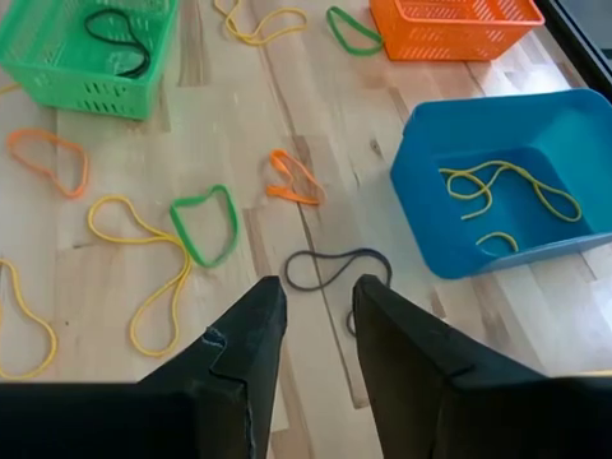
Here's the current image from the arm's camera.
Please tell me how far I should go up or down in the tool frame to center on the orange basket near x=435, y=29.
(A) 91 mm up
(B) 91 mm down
A
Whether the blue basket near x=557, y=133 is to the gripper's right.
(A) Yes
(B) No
A
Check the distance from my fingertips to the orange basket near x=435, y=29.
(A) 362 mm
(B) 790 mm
A
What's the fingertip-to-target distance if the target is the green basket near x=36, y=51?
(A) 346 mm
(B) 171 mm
A
